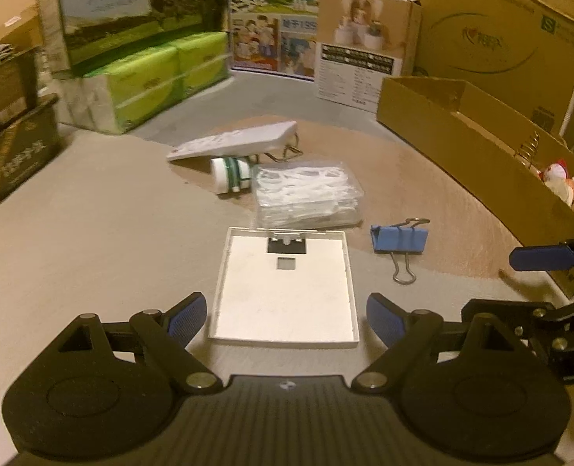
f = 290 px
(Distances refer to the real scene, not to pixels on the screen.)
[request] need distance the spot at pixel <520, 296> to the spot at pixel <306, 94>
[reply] roughly 16.1 in
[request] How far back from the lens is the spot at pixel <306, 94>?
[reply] roughly 17.1 in
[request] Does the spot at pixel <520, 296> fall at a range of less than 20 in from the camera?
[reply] yes
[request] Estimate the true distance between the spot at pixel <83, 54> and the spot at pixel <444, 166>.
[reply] roughly 19.4 in
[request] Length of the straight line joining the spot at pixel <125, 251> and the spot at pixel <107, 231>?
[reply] roughly 1.4 in
